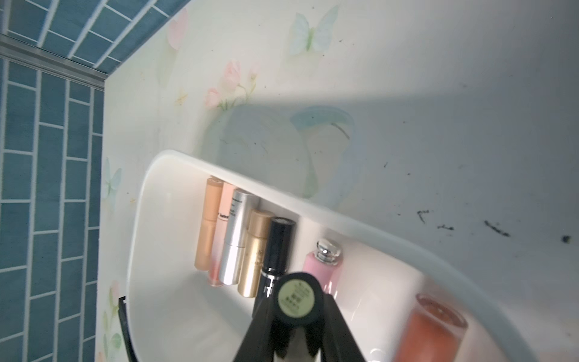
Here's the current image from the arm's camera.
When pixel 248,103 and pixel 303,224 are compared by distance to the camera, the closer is pixel 303,224.
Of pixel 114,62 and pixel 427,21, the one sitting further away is pixel 114,62.
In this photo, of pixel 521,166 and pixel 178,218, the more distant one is pixel 178,218.
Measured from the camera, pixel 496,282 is 10 cm away.
